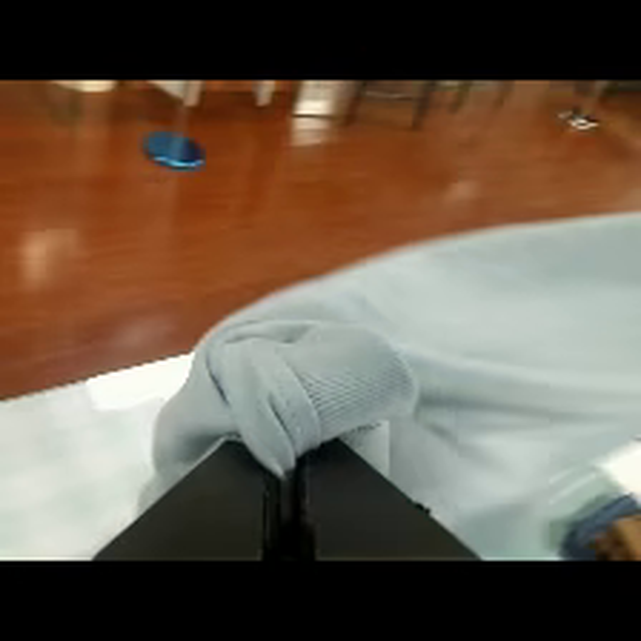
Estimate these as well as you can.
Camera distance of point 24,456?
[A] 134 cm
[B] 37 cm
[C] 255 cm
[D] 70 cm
D
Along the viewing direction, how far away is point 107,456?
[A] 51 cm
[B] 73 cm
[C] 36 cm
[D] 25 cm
B
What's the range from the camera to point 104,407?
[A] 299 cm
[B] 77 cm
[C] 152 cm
B
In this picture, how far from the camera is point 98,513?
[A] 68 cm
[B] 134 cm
A
